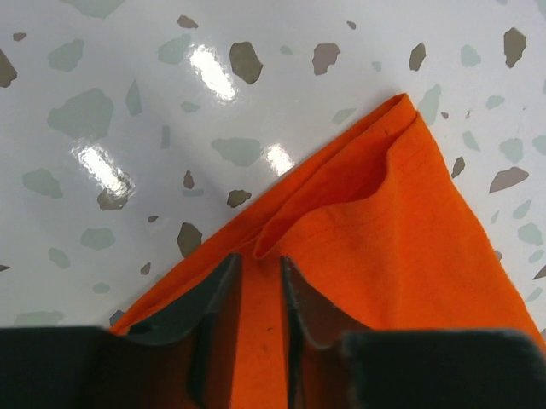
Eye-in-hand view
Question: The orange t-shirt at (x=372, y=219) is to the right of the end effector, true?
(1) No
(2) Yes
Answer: (2) Yes

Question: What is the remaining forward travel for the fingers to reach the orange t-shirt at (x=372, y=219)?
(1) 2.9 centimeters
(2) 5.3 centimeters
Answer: (1) 2.9 centimeters

